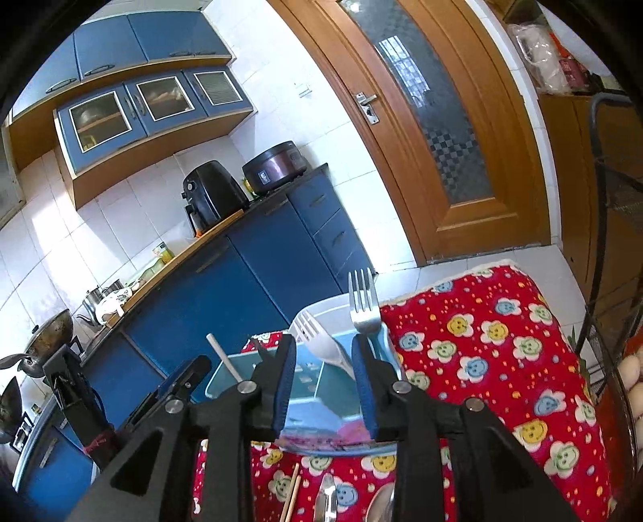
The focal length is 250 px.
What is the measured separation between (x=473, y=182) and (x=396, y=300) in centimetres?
101.1

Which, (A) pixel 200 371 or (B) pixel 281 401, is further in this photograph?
(A) pixel 200 371

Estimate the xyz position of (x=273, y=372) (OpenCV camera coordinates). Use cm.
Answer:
(-1.9, 3.6, 9.0)

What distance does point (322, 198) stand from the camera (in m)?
1.245

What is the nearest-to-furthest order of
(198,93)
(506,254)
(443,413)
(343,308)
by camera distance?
(443,413) → (343,308) → (198,93) → (506,254)

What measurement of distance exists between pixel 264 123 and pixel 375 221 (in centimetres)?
90.6

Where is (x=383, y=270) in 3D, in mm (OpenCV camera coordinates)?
(402, -61, 1586)

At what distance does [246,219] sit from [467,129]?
41.97 inches

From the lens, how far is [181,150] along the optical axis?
109.8 centimetres

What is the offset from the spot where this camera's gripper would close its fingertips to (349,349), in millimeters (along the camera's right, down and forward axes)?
(23, 25, 81)

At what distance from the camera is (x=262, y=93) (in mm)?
1118

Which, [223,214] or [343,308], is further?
[223,214]

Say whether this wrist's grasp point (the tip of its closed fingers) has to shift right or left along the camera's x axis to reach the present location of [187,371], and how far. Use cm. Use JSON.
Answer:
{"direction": "left", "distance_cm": 12.2}

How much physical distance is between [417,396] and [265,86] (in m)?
1.576

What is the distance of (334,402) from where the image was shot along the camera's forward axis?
0.171 metres

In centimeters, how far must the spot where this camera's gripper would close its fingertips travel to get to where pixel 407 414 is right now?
6.9

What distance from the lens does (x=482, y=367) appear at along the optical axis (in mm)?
229

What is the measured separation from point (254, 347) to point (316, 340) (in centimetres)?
35.2

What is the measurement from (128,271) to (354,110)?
1325 millimetres

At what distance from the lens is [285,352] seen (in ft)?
0.339

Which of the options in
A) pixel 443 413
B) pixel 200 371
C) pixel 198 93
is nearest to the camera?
pixel 443 413

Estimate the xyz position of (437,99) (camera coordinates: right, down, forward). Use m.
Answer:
(0.526, -0.829, 0.819)

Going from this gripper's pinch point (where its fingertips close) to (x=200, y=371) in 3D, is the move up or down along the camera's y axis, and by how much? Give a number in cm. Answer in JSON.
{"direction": "down", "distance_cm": 4.9}

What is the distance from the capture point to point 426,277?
1.327 meters

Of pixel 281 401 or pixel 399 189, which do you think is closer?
pixel 281 401

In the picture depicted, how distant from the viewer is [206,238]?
701mm

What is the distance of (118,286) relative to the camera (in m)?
0.663
